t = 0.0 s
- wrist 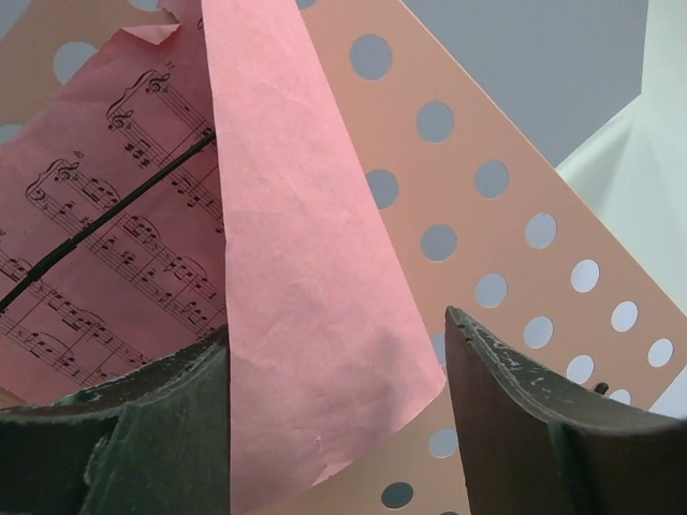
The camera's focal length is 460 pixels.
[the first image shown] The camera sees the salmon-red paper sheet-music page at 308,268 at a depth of 0.129 m.
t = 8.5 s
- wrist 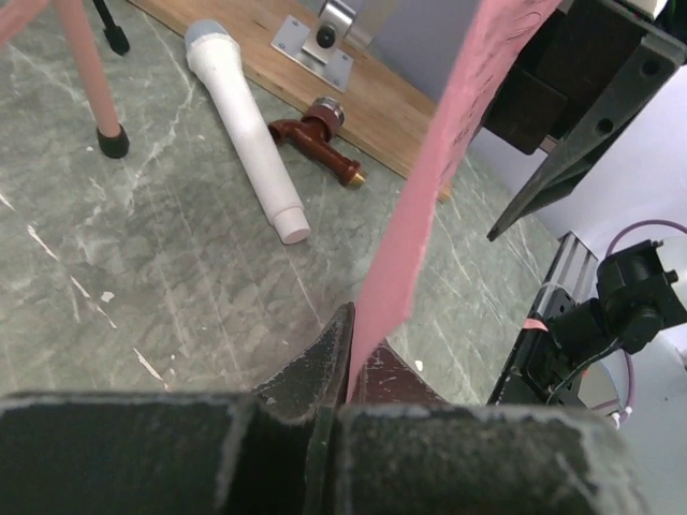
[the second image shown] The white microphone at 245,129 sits 0.406 m from the camera.
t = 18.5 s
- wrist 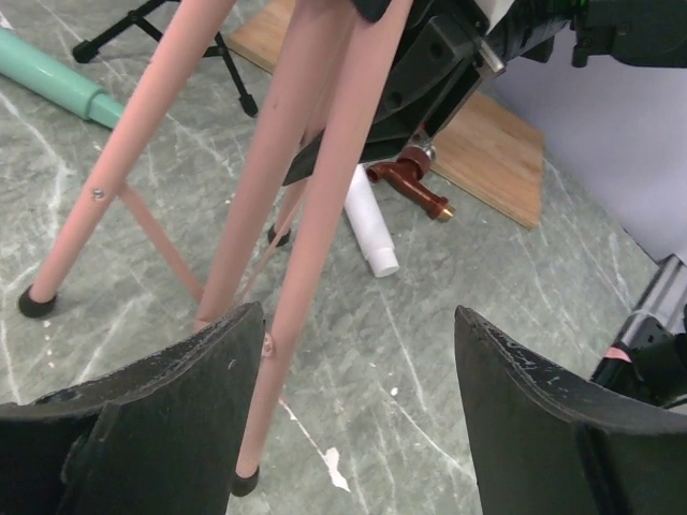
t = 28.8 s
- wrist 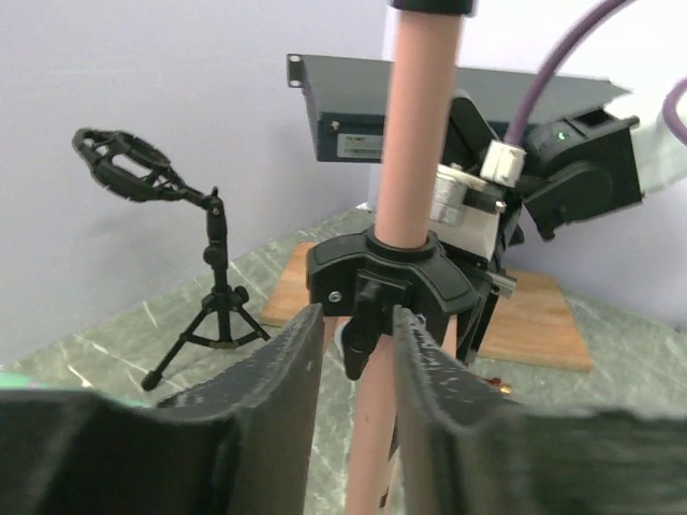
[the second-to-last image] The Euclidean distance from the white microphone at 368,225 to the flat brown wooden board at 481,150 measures 0.264 m.
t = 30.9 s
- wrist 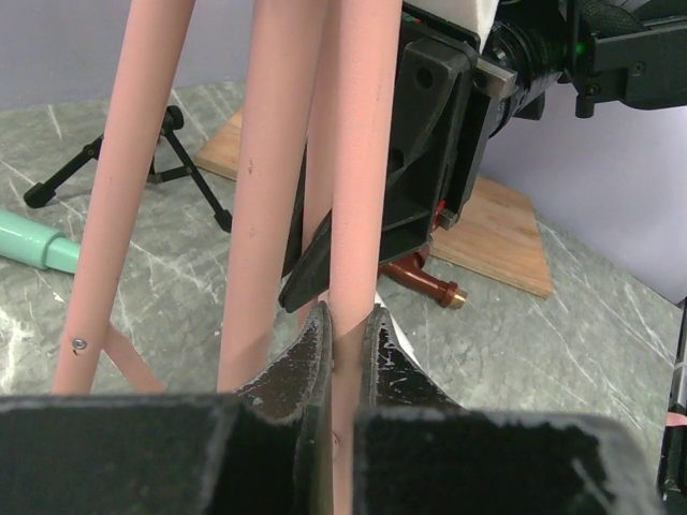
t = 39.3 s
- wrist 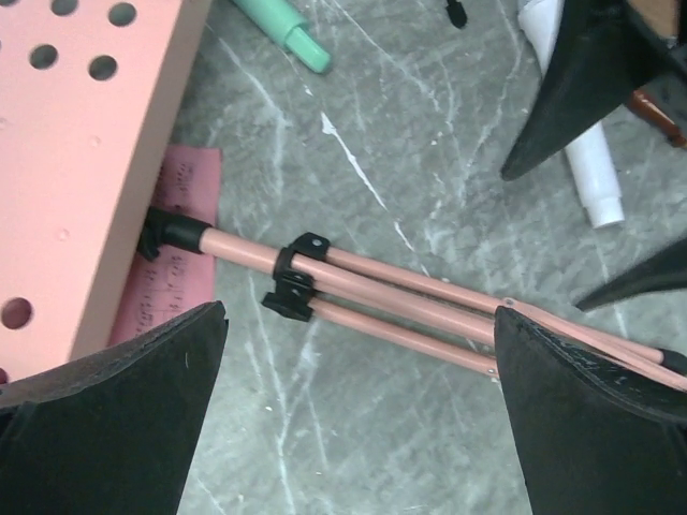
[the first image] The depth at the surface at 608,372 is 0.280 m.
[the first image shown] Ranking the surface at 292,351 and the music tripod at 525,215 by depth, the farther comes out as the music tripod at 525,215.
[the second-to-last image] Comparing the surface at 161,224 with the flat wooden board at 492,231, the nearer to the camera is the surface at 161,224.
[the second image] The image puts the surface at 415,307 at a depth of 0.438 m.
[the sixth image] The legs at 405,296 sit 0.318 m from the camera.
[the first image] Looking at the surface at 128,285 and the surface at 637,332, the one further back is the surface at 637,332.
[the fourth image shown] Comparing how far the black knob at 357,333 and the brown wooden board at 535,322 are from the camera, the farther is the brown wooden board.
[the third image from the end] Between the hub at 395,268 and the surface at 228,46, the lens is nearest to the hub at 395,268.
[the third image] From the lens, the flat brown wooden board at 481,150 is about 0.623 m away.
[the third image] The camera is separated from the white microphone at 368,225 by 0.451 m.
